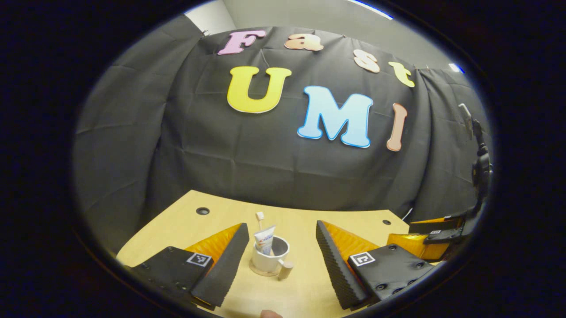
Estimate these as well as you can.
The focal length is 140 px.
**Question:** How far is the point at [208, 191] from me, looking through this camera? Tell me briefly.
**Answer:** About 75.0 centimetres.

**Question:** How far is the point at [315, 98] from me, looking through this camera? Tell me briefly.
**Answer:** About 65.4 centimetres.

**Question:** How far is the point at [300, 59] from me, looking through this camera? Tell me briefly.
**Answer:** About 58.8 centimetres.

